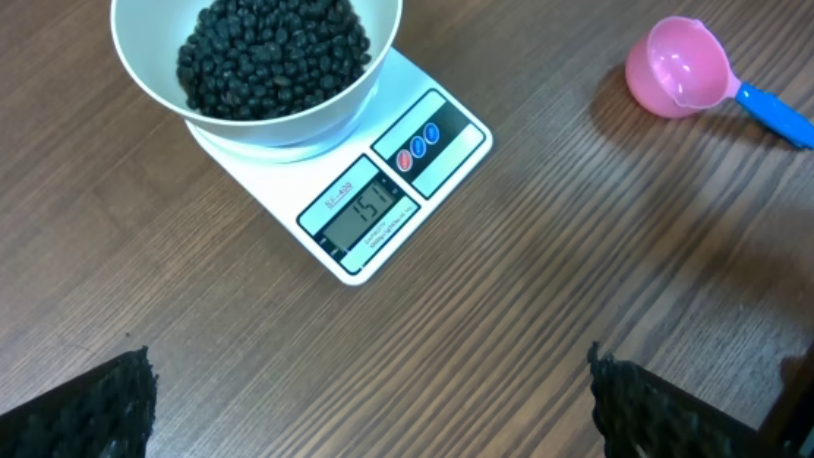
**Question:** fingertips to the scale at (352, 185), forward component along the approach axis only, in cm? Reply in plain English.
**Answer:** 23.0 cm forward.

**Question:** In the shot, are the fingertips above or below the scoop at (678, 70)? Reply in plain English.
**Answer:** The fingertips appear below the scoop at (678, 70) in the shot.

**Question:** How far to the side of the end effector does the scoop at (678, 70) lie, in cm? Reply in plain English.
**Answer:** Around 22.2 cm right.

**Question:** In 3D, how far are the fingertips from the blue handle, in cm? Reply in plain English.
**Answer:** The blue handle is 37.7 cm away.

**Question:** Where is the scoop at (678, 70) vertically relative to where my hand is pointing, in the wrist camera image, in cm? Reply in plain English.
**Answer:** Moving 1.2 cm up aligns it.

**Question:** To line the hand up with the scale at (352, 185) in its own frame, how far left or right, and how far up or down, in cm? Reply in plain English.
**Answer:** Shift 2.2 cm left and 5.4 cm down.

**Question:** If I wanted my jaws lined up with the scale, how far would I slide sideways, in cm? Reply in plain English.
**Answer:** It comes to 2.2 cm left.

